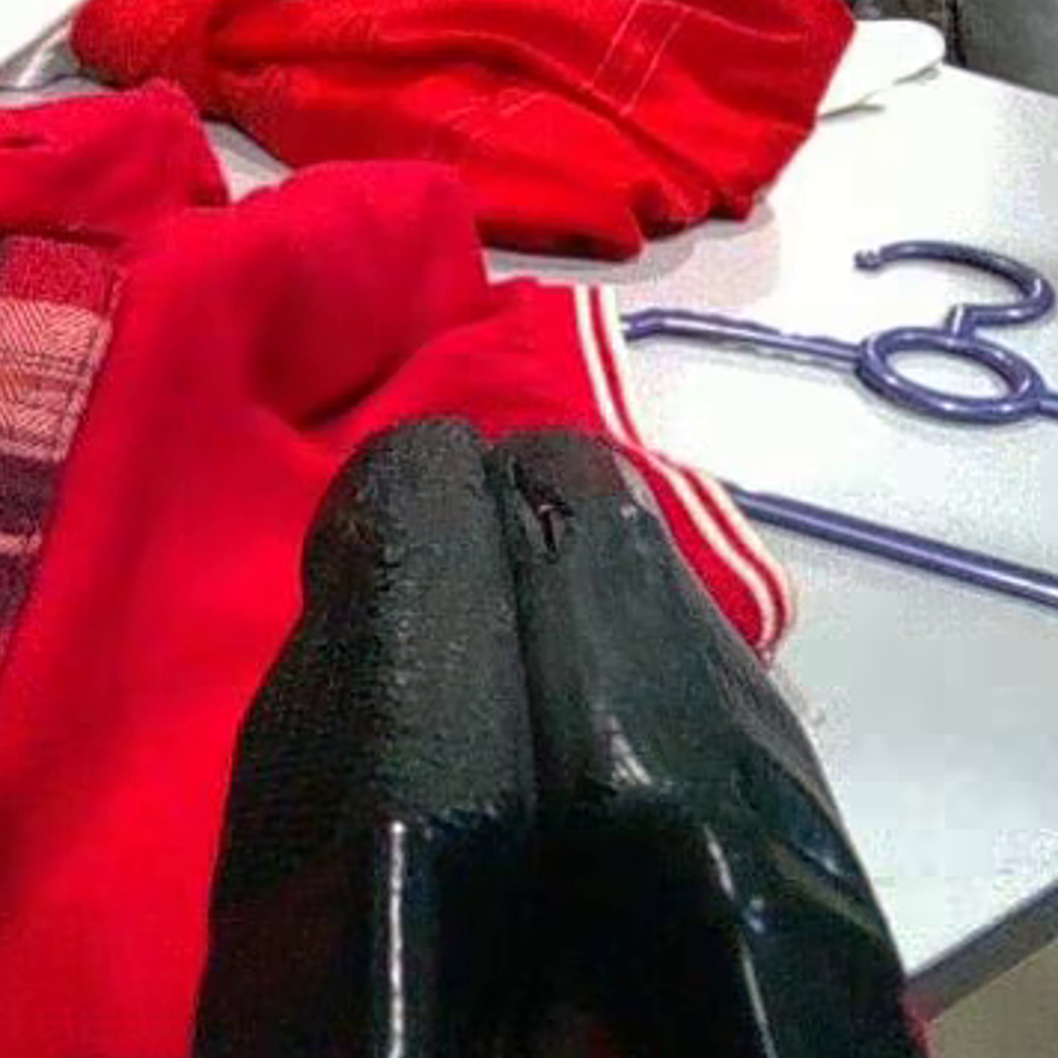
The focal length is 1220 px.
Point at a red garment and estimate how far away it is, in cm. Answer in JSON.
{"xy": [616, 66], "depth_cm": 40.0}
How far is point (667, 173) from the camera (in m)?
0.382
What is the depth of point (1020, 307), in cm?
33.6
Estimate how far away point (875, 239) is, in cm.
38.7
